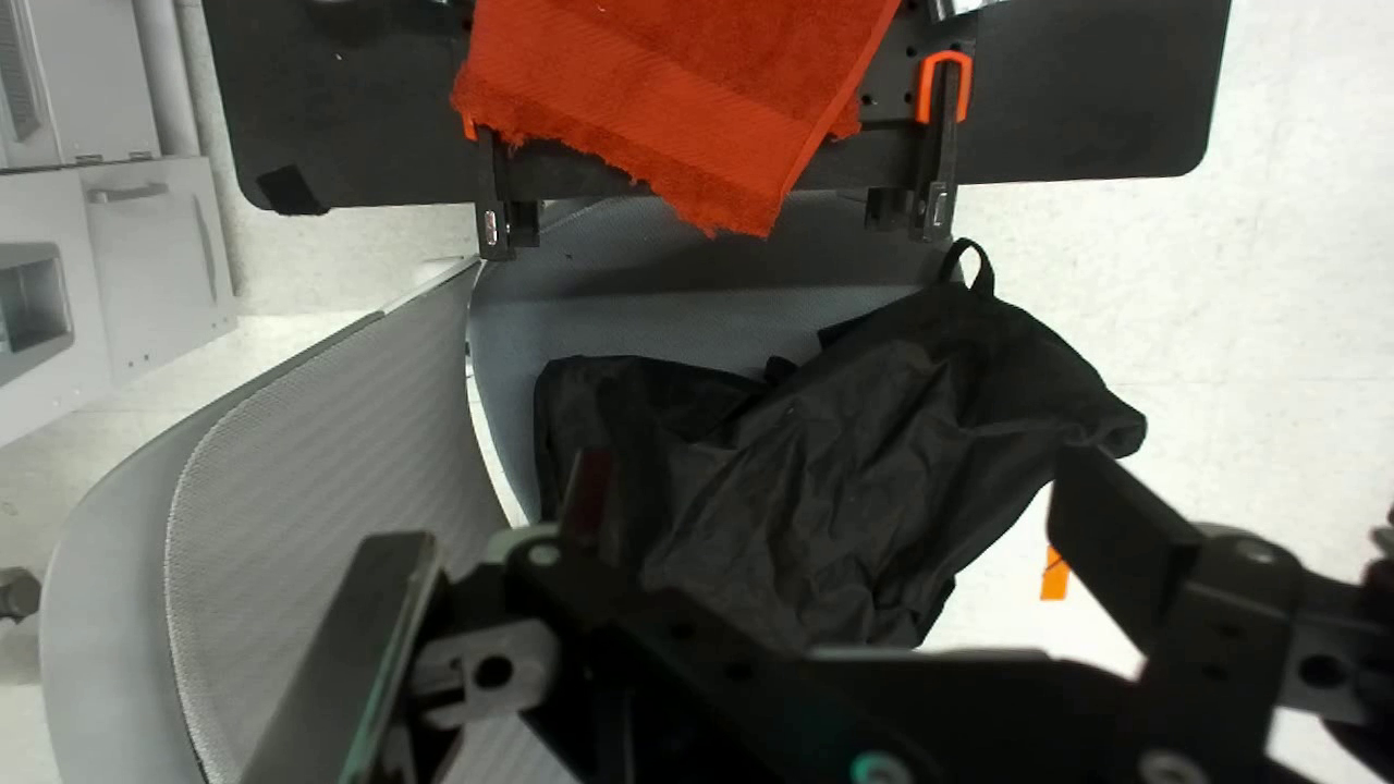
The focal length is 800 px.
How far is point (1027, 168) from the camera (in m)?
0.498
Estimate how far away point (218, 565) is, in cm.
40.2
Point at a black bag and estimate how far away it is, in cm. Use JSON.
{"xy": [815, 488], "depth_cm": 63.1}
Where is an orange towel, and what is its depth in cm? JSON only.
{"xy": [689, 88], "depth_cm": 45.9}
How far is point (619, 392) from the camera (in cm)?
66.7
